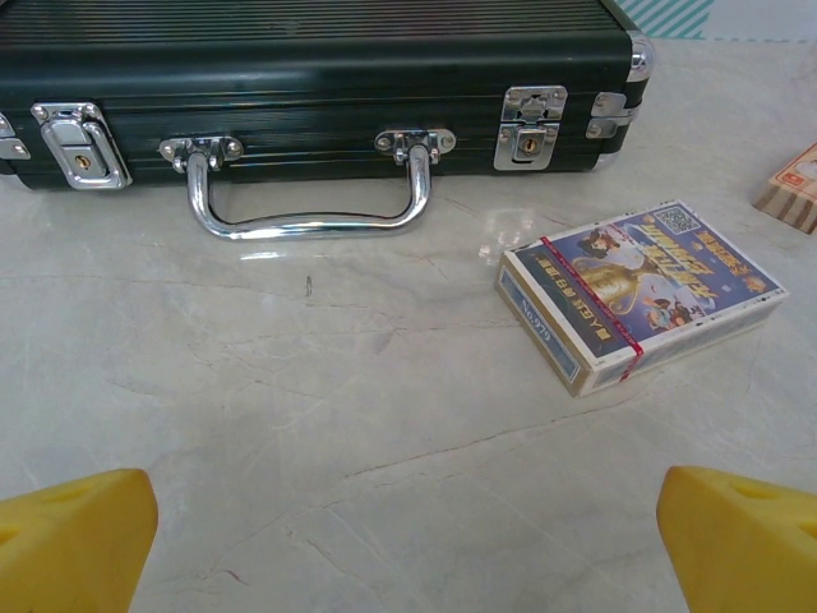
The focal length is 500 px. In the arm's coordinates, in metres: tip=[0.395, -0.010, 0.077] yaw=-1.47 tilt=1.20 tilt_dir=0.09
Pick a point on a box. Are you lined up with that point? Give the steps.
Box: at (617, 296)
Going straight down, the gripper lands at: (399, 583)
Gap right in the image: about 0.077 m
Gap up in the image: about 0.087 m
Image right, in the arm's axes = (cos(yaw), sin(yaw)) = (cos(-1.47), sin(-1.47)) = (0.101, -0.995)
Image up, in the arm's axes = (-sin(yaw), cos(yaw)) = (0.995, 0.101)
Move = gap right * image right + gap up * image up = 0.077 * (0.101, -0.995) + 0.087 * (0.995, 0.101) = (0.094, -0.068) m
New position = tip + move = (0.395, -0.010) + (0.094, -0.068) = (0.489, -0.078) m
Length of the move = sqrt(0.094^2 + (-0.068)^2) = 0.116 m
Lined up (within 0.02 m)? 0.116 >= 0.02, so no
